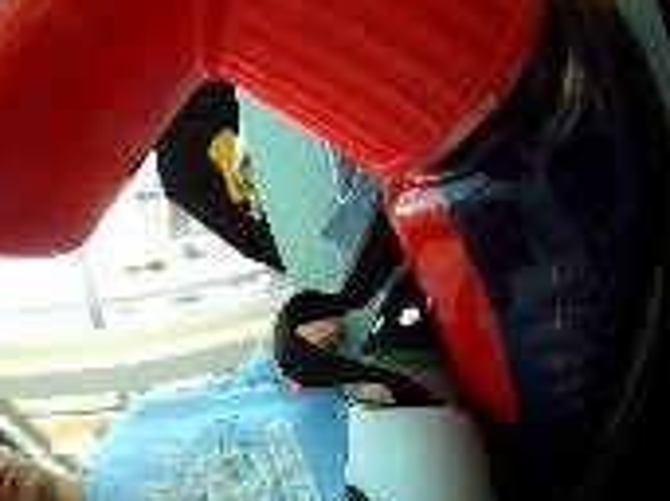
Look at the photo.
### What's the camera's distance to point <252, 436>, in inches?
16.6

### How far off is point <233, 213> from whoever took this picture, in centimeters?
74.1

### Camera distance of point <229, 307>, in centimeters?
178.7

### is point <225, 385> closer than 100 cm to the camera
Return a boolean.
true

